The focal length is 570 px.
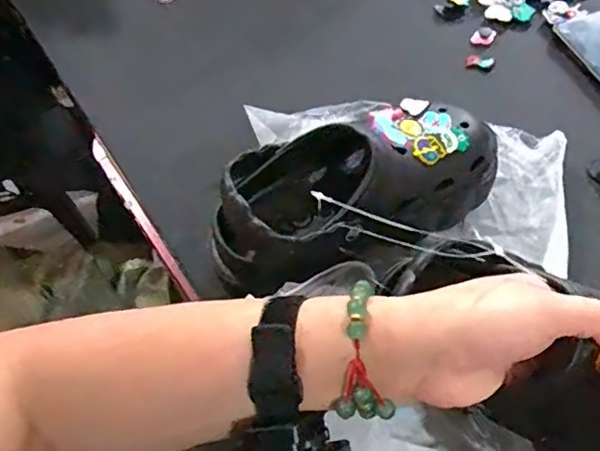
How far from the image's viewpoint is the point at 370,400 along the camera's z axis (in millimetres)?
290

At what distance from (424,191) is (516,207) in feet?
0.335

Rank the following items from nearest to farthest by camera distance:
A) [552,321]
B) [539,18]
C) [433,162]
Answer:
[552,321] < [433,162] < [539,18]

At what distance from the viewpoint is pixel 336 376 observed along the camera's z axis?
0.948 ft

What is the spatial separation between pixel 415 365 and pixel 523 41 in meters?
0.449

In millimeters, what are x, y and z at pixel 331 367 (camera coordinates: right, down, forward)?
(16, 72, 288)

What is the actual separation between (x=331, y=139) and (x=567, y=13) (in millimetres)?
372

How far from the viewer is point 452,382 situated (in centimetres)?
28.9

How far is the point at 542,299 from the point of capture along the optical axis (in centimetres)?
27.3

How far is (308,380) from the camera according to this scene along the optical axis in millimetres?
290

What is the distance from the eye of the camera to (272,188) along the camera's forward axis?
439 millimetres

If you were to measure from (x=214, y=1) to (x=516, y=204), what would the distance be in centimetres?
43.9

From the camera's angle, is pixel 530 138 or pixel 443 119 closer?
pixel 443 119

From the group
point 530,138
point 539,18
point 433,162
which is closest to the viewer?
point 433,162

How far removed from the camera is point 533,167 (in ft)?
1.570

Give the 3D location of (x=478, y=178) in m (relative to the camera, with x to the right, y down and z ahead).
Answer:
(0.142, -0.037, 0.444)

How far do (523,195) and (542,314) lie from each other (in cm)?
22.4

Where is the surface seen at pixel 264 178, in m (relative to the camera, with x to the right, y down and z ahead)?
(-0.025, -0.035, 0.429)

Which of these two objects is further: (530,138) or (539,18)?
(539,18)

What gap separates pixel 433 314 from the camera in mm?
280

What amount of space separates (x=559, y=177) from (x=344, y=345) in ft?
0.957

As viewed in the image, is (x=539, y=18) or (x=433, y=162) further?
(x=539, y=18)

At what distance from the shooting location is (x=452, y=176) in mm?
431
